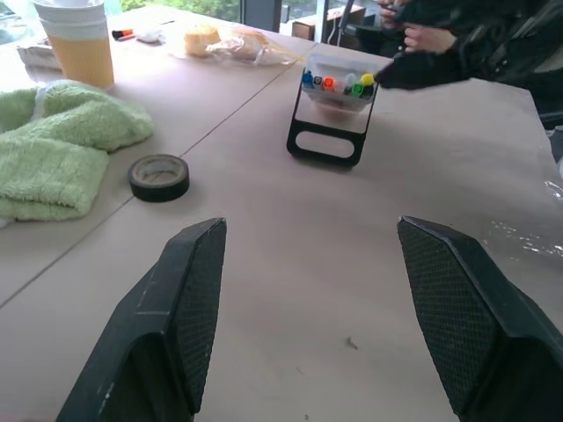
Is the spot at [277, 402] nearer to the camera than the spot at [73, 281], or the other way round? The spot at [277, 402].
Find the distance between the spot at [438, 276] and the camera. 77mm.
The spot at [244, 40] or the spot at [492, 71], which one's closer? The spot at [492, 71].
